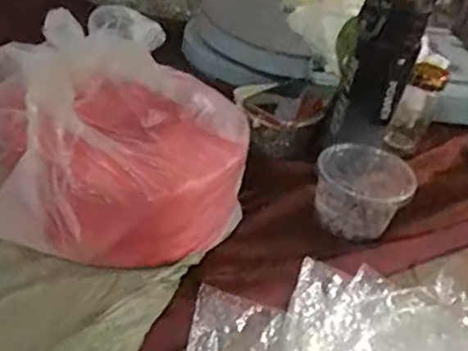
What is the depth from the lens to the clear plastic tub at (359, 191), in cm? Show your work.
Edges: (315, 189), (416, 189)
Actual size across the view ≈ 12.4 cm
Size in pixels = 416 - 315 = 101 px
Focal length ≈ 600 px
Distance = focal length · actual size / size in pixels = 600 · 12.4 / 101 = 73.7 cm
